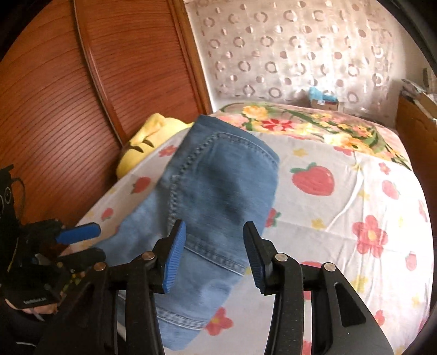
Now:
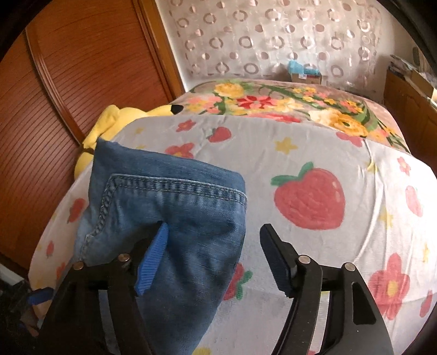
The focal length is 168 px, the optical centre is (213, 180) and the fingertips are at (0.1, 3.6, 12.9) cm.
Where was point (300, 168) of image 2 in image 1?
[308, 164]
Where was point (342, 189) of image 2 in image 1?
[333, 177]
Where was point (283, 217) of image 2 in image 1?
[297, 188]
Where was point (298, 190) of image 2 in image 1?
[306, 176]
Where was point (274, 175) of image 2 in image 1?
[292, 167]
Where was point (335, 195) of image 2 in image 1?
[328, 179]
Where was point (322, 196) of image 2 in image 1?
[320, 179]
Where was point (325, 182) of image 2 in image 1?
[322, 172]
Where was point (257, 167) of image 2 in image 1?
[282, 163]
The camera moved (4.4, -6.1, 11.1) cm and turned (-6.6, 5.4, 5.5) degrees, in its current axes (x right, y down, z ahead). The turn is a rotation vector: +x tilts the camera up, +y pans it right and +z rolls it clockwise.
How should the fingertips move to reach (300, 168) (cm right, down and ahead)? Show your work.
Match in image 1: (308, 164)
Lens distortion: too large to triangulate
Depth by eye: about 16.7 cm
Right of the camera: about 9.5 cm
Down from the camera: about -1.4 cm
Offset = (right, down, depth) - fingertips = (9.5, -1.4, 16.7) - (0.1, 3.6, 12.9) = (9.4, -5.0, 3.8) cm
If I closed now, would that point be between the fingertips? no
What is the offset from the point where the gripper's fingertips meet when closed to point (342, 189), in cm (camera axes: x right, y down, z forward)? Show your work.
Match in image 1: (333, 177)
Lens distortion: too large to triangulate
Depth by eye: about 13.7 cm
Right of the camera: about 13.3 cm
Down from the camera: about 0.9 cm
Offset = (right, down, depth) - fingertips = (13.3, 0.9, 13.7) - (0.1, 3.6, 12.9) = (13.2, -2.7, 0.8) cm
If I closed now, would that point be between the fingertips? no
